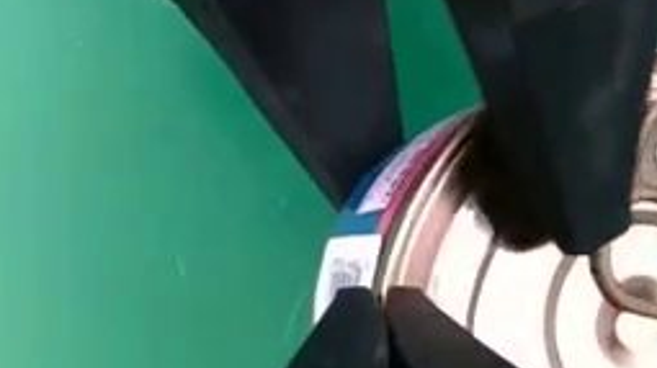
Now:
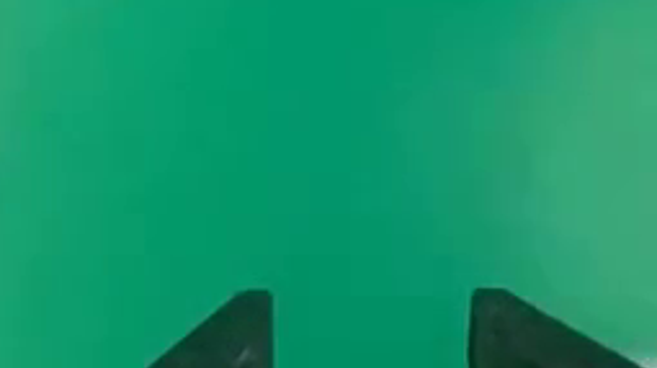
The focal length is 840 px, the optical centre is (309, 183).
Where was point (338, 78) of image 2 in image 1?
out of view
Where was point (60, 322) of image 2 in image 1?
out of view
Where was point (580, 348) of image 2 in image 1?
on the gripper
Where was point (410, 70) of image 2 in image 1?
out of view
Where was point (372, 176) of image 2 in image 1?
out of view
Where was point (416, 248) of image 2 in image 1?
out of view
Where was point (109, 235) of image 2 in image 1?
out of view
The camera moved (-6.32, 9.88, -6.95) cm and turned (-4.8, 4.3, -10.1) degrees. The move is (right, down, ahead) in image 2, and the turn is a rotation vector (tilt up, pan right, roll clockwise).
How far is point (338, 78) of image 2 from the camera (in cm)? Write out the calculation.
In image 1: out of view, so can't triangulate
Depth by eye ~ 26.3 cm
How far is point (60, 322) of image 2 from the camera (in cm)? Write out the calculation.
In image 1: out of view, so can't triangulate
Depth by eye ~ 26.5 cm
